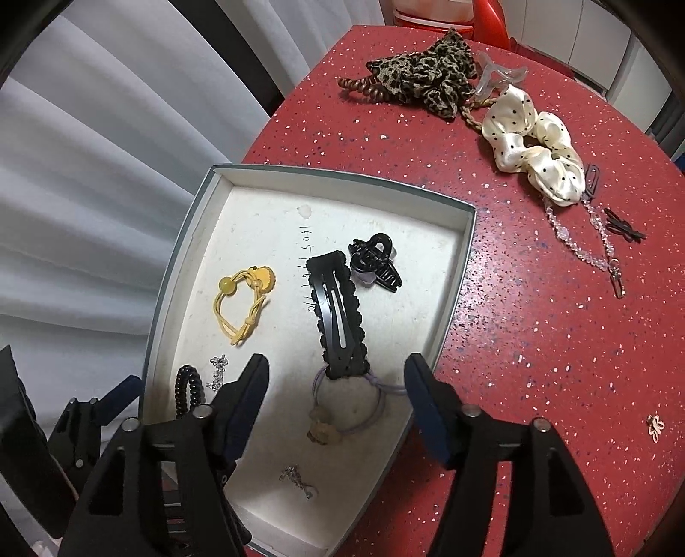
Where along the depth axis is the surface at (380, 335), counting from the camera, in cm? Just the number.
16.2
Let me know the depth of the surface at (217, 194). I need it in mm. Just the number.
208
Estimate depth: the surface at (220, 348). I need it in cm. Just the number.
19.6
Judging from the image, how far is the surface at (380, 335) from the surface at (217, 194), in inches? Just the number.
7.2
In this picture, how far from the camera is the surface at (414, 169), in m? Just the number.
0.177
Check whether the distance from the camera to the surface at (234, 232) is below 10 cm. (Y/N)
N.
